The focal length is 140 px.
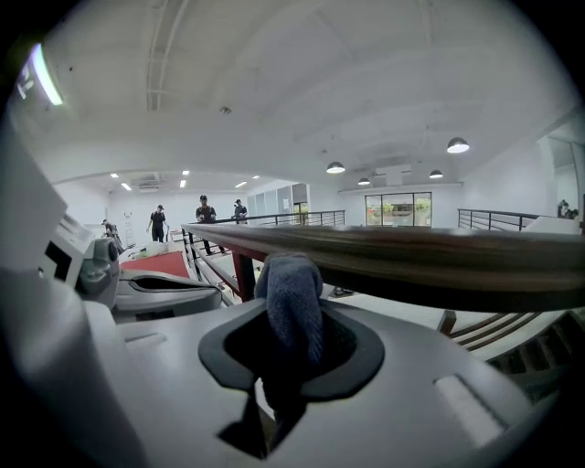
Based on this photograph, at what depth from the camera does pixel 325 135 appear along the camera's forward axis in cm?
359.3

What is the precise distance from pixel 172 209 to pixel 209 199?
2.060 metres

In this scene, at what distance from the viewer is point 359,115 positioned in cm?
268.6

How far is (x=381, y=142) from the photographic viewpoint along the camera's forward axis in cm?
362.2

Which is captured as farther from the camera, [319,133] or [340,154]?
[340,154]

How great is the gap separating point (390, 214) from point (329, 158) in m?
4.302

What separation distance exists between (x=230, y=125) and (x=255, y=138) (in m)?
0.734

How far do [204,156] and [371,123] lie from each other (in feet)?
14.186

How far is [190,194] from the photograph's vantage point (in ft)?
20.542

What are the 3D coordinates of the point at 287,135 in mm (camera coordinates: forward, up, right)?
(3563, 2793, -240)

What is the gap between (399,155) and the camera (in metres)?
4.209

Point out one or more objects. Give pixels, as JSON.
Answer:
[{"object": "handrail", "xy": [412, 256]}, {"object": "cloth", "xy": [293, 293]}]

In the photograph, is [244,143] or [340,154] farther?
[340,154]

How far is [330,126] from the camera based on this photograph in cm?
319.2

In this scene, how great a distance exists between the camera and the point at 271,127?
3.156 m

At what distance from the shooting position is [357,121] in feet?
9.486

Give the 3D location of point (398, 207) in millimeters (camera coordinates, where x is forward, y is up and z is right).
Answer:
(5957, 1213, 5208)

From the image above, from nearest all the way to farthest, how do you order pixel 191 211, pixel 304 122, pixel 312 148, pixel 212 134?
pixel 212 134, pixel 304 122, pixel 312 148, pixel 191 211
